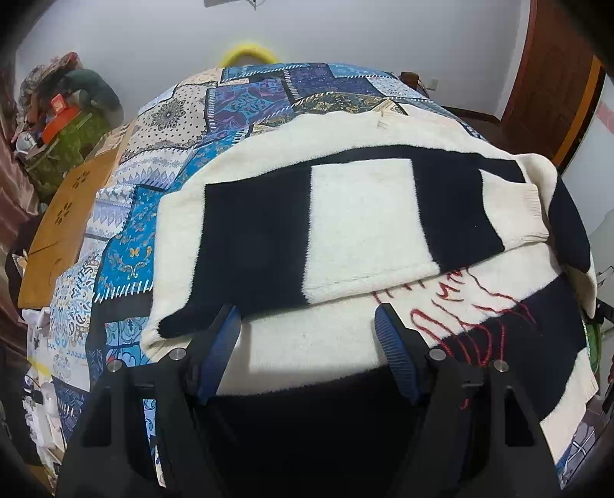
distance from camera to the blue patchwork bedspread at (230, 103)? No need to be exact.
Roughly 0.44 m.
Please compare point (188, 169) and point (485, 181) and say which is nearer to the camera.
Point (485, 181).
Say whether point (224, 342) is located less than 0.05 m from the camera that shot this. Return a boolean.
False
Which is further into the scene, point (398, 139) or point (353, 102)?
Point (353, 102).
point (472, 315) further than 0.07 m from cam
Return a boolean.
True
